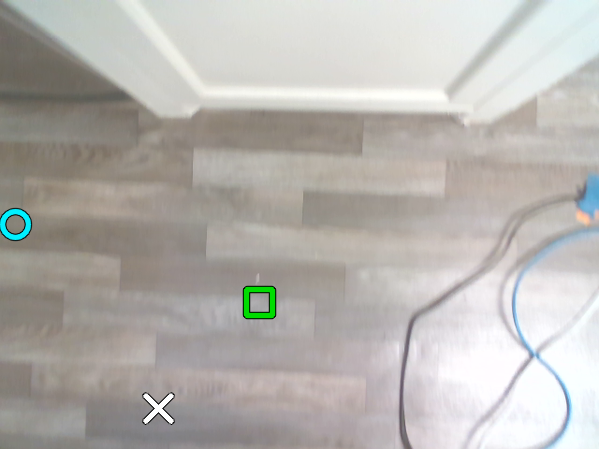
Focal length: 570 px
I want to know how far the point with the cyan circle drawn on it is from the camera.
Around 1012 mm.
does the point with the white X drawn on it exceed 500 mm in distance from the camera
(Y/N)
Y.
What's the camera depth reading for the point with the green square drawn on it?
Around 1004 mm.
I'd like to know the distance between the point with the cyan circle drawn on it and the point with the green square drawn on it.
Around 453 mm.
